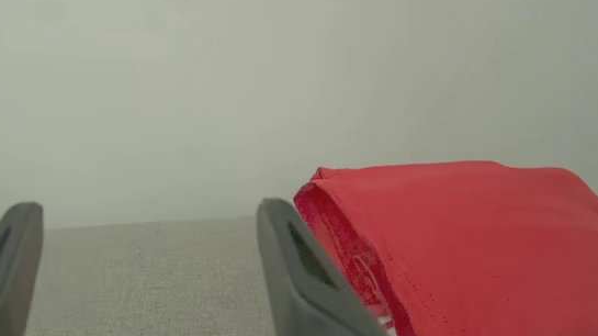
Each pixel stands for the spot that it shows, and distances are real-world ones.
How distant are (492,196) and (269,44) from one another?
28.0 centimetres

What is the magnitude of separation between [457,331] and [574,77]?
0.445 metres

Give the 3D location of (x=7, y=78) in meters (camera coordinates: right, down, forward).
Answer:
(-0.291, -0.094, 0.498)

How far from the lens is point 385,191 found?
33.2cm

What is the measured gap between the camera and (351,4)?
0.545m

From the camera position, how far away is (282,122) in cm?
57.4

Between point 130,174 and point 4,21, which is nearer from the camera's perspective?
point 4,21

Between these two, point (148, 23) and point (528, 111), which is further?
point (528, 111)

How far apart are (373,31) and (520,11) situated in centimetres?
13.9

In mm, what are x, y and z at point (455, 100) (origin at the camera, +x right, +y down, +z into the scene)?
(154, -68, 601)

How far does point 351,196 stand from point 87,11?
33.3 cm

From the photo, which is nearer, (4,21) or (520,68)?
(4,21)

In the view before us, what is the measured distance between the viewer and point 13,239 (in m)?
0.086

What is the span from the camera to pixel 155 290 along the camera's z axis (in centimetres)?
33.8

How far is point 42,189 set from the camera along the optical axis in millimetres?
547

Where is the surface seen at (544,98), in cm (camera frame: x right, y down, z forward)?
(24.2, -6.9, 61.7)

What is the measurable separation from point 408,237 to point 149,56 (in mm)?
339

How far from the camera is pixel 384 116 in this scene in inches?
23.35

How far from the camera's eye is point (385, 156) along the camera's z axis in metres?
0.609

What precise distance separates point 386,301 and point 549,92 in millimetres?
423

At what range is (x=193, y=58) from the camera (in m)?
0.532
